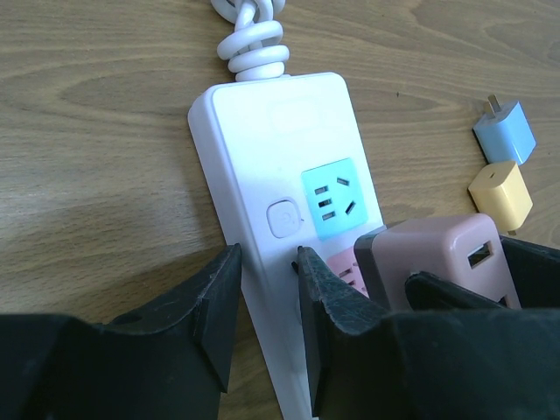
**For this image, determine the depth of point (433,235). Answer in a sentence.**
Point (433,235) sits 0.101 metres from the camera.

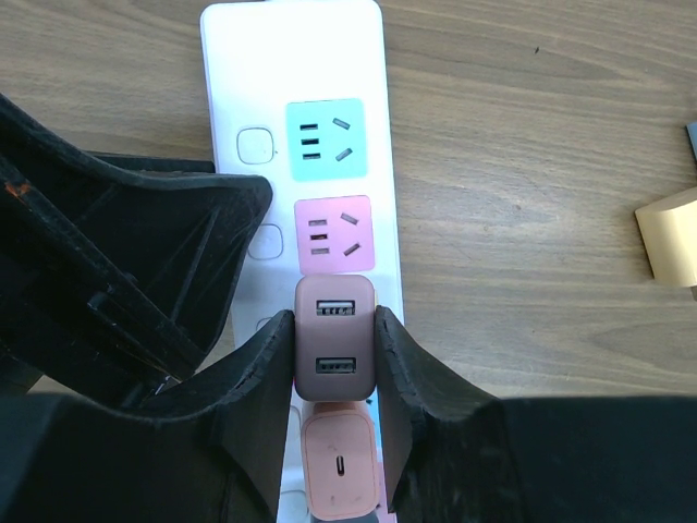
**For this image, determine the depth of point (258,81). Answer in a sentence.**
Point (258,81) sits 0.183 metres from the camera.

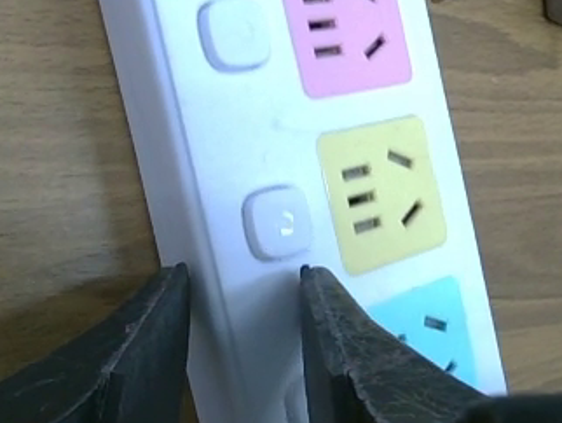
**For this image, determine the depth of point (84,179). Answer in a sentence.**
Point (84,179) sits 0.158 metres from the camera.

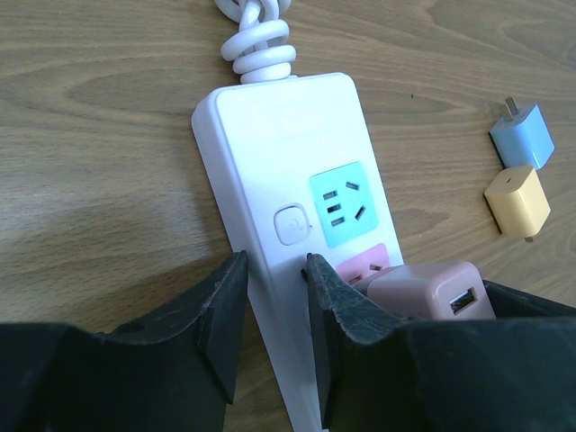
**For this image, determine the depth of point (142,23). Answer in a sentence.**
Point (142,23) sits 0.150 metres from the camera.

